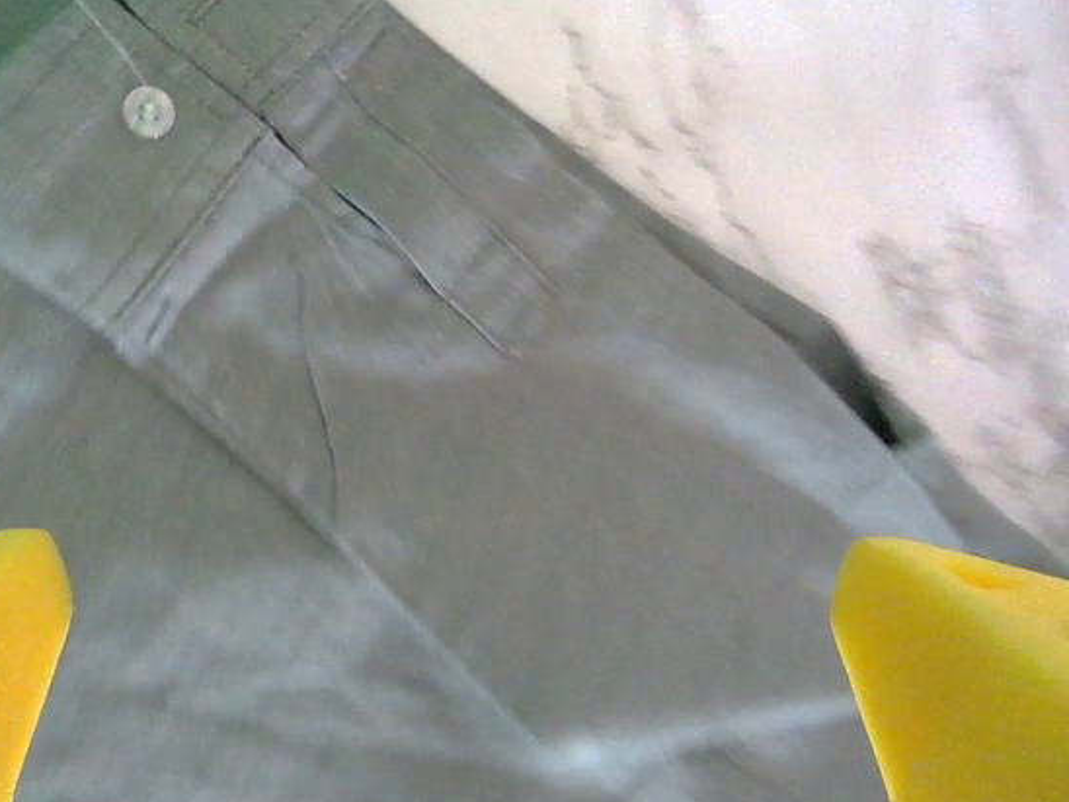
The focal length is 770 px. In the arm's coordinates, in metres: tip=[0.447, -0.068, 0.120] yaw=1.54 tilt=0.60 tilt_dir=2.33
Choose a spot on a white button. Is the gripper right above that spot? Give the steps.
White button: pixel (147, 106)
Where the gripper would land: (254, 404)
Error right in the image ≈ -0.025 m
Error up in the image ≈ 0.076 m
Image right, in the arm's axes = (cos(yaw), sin(yaw)) = (cos(1.54), sin(1.54)) = (0.031, 1.000)
Image up, in the arm's axes = (-sin(yaw), cos(yaw)) = (-1.000, 0.031)
Move = error right × image right + error up × image up = -0.025 × (0.031, 1.000) + 0.076 × (-1.000, 0.031) = (-0.077, -0.023) m
Goal = tip + move = (0.447, -0.068) + (-0.077, -0.023) = (0.370, -0.091) m
Length of the move = √((-0.077)² + (-0.023)²) = 0.080 m
Lined up (within 0.02 m)? 0.080 ≥ 0.02, so no
